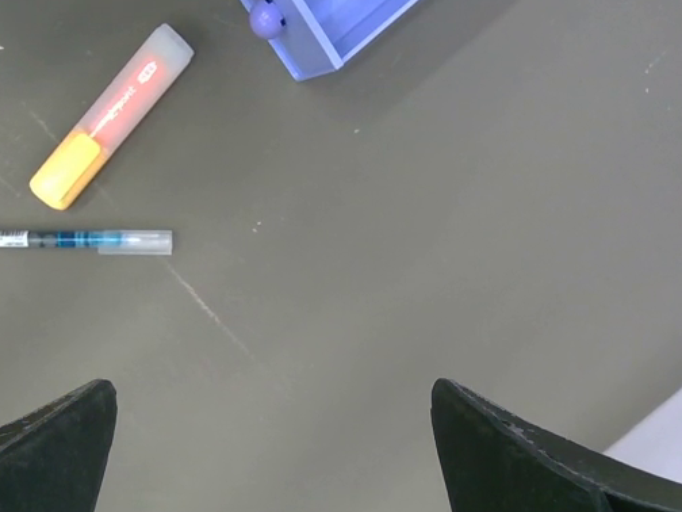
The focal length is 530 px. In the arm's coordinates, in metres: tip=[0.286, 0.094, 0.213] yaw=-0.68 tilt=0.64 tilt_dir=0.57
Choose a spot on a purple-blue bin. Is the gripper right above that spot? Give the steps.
Purple-blue bin: pixel (317, 30)
Spot straight below the gripper: (204, 269)
Gap right in the image ≈ 0.046 m
Gap up in the image ≈ 0.122 m
Image right, in the arm's axes = (cos(yaw), sin(yaw)) = (cos(-0.68), sin(-0.68)) = (0.778, -0.629)
Image up, in the arm's axes = (-sin(yaw), cos(yaw)) = (0.629, 0.778)
Move = gap right · image right + gap up · image up = 0.046 · (0.778, -0.629) + 0.122 · (0.629, 0.778) = (0.113, 0.066) m
Goal = tip + move = (0.286, 0.094) + (0.113, 0.066) = (0.399, 0.160) m
Length of the move = √(0.113² + 0.066²) = 0.131 m
Lined up (within 0.02 m)? 0.131 ≥ 0.02, so no
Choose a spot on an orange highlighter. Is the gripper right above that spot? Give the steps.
Orange highlighter: pixel (164, 57)
Spot straight below the gripper: (204, 269)
Gap right in the image ≈ -0.020 m
Gap up in the image ≈ 0.120 m
Image right, in the arm's axes = (cos(yaw), sin(yaw)) = (cos(-0.68), sin(-0.68)) = (0.778, -0.629)
Image up, in the arm's axes = (-sin(yaw), cos(yaw)) = (0.629, 0.778)
Move = gap right · image right + gap up · image up = -0.020 · (0.778, -0.629) + 0.120 · (0.629, 0.778) = (0.060, 0.106) m
Goal = tip + move = (0.286, 0.094) + (0.060, 0.106) = (0.346, 0.200) m
Length of the move = √(0.060² + 0.106²) = 0.122 m
Lined up (within 0.02 m)? 0.122 ≥ 0.02, so no
